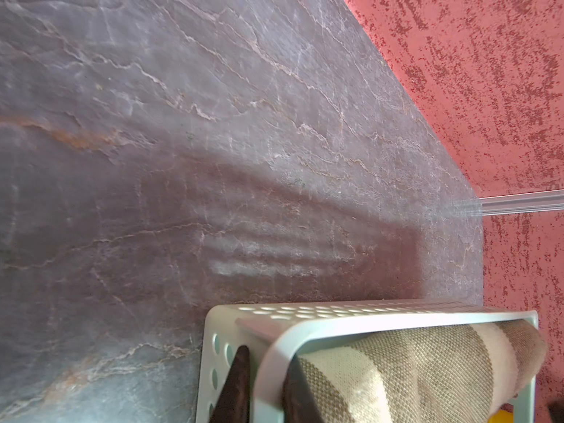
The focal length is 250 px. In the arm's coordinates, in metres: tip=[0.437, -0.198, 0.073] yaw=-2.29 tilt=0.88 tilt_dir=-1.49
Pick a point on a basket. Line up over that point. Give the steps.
Basket: pixel (281, 330)
Where the gripper would land: (221, 333)
Gap right in the image: about -0.003 m
Gap up in the image: about 0.012 m
Image right, in the arm's axes = (cos(yaw), sin(yaw)) = (cos(-2.29), sin(-2.29)) = (-0.659, -0.752)
Image up, in the arm's axes = (-sin(yaw), cos(yaw)) = (0.752, -0.659)
Move = gap right * image right + gap up * image up = -0.003 * (-0.659, -0.752) + 0.012 * (0.752, -0.659) = (0.011, -0.006) m
New position = tip + move = (0.437, -0.198) + (0.011, -0.006) = (0.448, -0.204) m
Length of the move = sqrt(0.011^2 + (-0.006)^2) = 0.013 m
Lined up before moving (within 0.02 m)? 0.013 < 0.02, so yes
